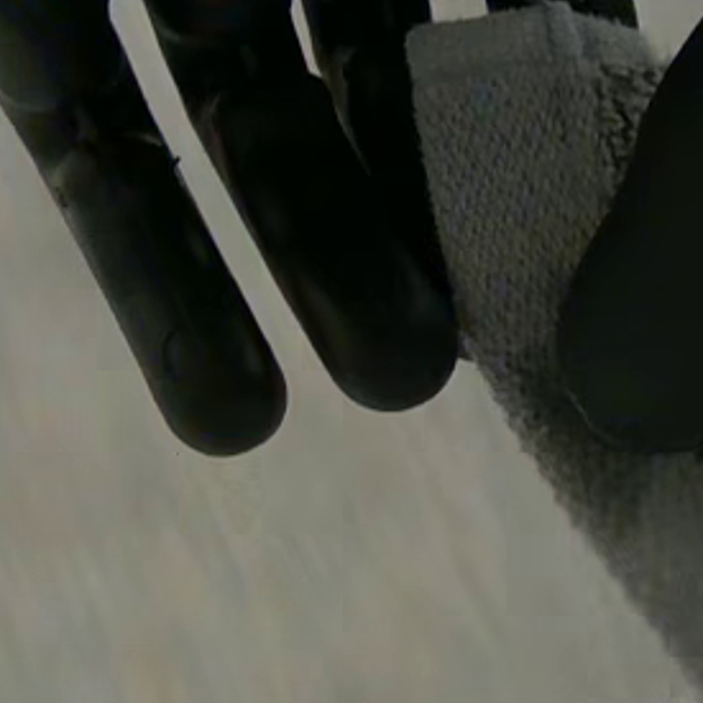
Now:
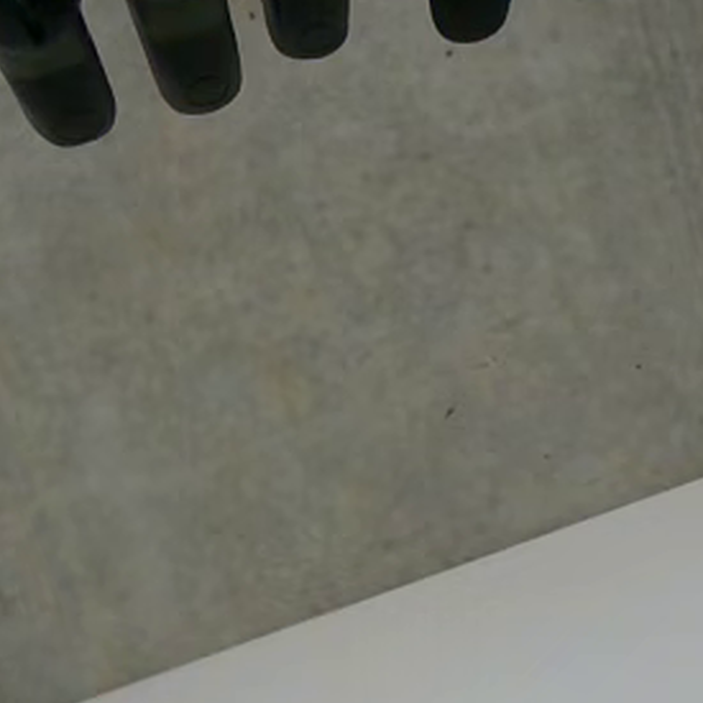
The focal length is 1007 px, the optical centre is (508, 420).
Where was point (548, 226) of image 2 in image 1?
[448, 496]
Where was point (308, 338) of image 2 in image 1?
[185, 630]
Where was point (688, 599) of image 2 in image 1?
out of view
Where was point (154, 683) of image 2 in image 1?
out of view
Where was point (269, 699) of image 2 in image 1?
out of view
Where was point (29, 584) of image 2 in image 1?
out of view
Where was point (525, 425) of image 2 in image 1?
out of view
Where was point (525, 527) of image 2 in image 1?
out of view
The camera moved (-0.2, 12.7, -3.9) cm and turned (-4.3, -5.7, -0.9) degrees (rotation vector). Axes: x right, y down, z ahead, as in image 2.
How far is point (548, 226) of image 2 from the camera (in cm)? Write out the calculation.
Match in image 1: (448, 496)
Lens distortion: small
With the camera's turn undone = (448, 496) rotated by (4.3, 5.7, 0.9) degrees = (548, 420)
Shift in y = 420 - 226 = 194 px
Pixels from centre = 420 - 420 = 0 px
Depth = (focal length * move down - pixels from centre * move ahead) / shift = (1007 * 12.7 - 0 * (-3.9)) / 194 = (12788.9 - 0) / 194 = 12788.9 / 194 = 65.9 cm
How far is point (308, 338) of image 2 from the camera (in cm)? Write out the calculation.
Match in image 1: (185, 630)
Lens distortion: small
With the camera's turn undone = (185, 630) rotated by (4.3, 5.7, 0.9) degrees = (293, 544)
Shift in y = 544 - 338 = 206 px
Pixels from centre = 544 - 420 = 124 px
Depth = (focal length * move down - pixels from centre * move ahead) / shift = (1007 * 12.7 - 124 * (-3.9)) / 206 = (12788.9 - (-483.6)) / 206 = 13272.5 / 206 = 64.4 cm
